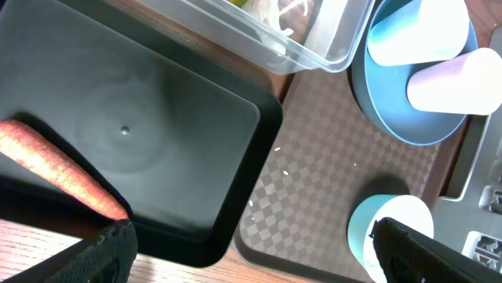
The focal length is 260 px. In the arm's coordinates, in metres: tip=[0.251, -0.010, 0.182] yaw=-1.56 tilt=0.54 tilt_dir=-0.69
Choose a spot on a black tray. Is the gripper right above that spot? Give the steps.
Black tray: pixel (158, 119)
Where the gripper would land: (187, 163)
Error right in the image: about -0.031 m
Error up in the image: about 0.046 m
Image right, in the arm's axes = (cos(yaw), sin(yaw)) = (cos(-1.56), sin(-1.56)) = (0.011, -1.000)
Image up, in the arm's axes = (-sin(yaw), cos(yaw)) = (1.000, 0.011)
Move = error right * image right + error up * image up = -0.031 * (0.011, -1.000) + 0.046 * (1.000, 0.011) = (0.046, 0.032) m
Goal = tip + move = (0.251, -0.010) + (0.046, 0.032) = (0.297, 0.022) m
Distance to move = sqrt(0.046^2 + 0.032^2) = 0.056 m
Lined up (within 0.02 m)? 0.056 >= 0.02, so no
